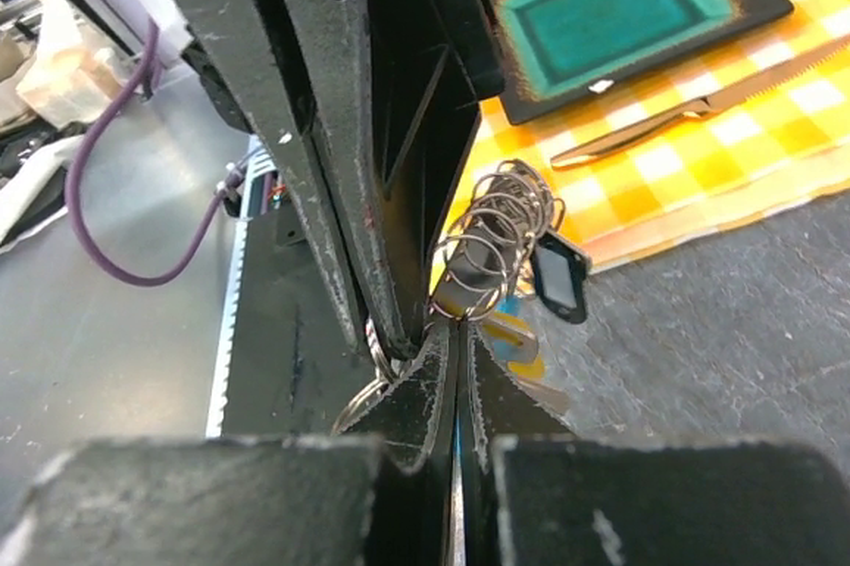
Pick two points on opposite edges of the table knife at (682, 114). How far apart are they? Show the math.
Actual size ~ 20.2 cm
Opposite edges: (555, 168), (844, 47)
Apparent size = sqrt((844 - 555)**2 + (168 - 47)**2) = 313 px
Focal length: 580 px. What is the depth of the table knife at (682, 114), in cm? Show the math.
Depth = focal length * actual size / apparent size = 580 * 20.2 / 313 = 37.4 cm
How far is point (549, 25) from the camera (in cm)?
47.9
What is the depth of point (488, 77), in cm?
16.3
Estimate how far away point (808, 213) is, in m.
0.319
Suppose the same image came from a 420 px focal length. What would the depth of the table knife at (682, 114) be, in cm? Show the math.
Depth = focal length * actual size / apparent size = 420 * 20.2 / 313 = 27.1 cm
